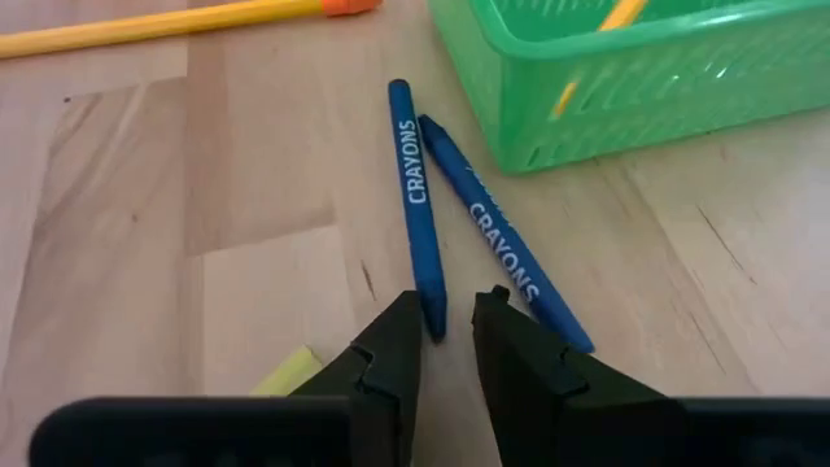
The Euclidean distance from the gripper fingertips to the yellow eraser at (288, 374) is 0.05 metres.
